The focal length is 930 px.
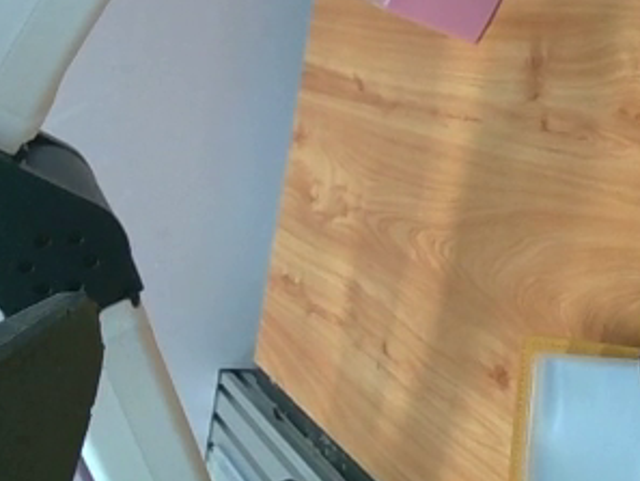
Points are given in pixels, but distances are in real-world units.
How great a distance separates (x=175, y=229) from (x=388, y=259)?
0.885ft

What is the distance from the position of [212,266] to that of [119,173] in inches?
4.82

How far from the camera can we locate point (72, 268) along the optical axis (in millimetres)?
422

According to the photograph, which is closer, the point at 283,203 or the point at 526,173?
the point at 526,173

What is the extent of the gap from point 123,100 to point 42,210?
40.2 centimetres

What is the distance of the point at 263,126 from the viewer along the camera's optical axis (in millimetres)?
839

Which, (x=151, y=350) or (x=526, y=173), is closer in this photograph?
(x=151, y=350)

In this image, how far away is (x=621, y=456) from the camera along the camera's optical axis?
0.397 m

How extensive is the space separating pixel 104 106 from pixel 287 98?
16.0cm

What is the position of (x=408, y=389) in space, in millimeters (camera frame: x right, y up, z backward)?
(59, -96, -601)

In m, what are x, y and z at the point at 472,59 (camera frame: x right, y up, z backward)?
(0.095, 0.112, -0.562)

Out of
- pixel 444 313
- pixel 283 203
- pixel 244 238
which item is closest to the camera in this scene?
pixel 444 313

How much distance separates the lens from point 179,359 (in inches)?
34.79

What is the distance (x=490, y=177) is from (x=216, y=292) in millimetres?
399

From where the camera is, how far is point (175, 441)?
0.500 m

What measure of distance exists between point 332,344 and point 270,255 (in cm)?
19.9

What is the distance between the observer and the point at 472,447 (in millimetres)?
534

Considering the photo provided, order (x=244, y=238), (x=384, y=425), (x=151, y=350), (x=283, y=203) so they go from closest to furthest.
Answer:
(x=151, y=350), (x=384, y=425), (x=283, y=203), (x=244, y=238)

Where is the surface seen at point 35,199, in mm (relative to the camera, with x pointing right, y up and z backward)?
(-120, 18, -405)

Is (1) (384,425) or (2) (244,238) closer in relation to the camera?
(1) (384,425)

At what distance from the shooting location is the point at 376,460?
633mm

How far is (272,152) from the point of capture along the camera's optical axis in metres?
0.849

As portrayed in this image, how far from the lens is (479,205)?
1.787ft
